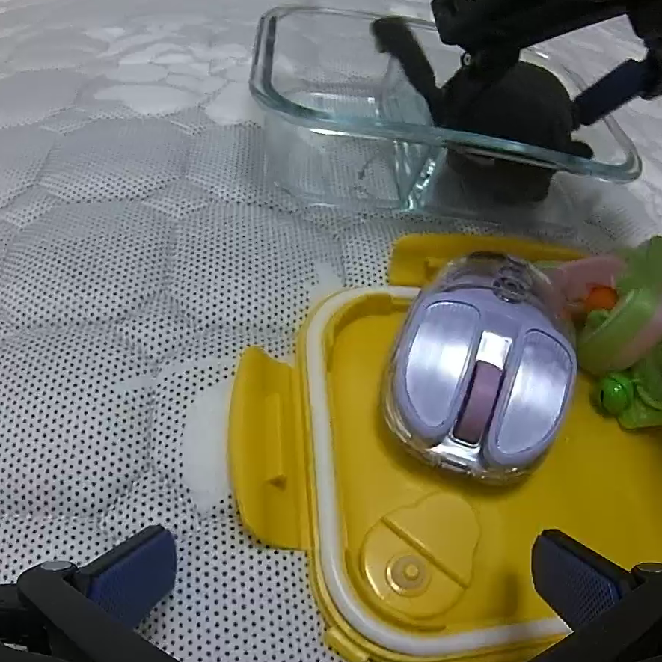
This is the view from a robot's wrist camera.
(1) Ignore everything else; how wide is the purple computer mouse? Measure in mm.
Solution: 57 mm.
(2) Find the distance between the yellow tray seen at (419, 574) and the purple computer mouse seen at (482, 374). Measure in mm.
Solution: 63 mm.
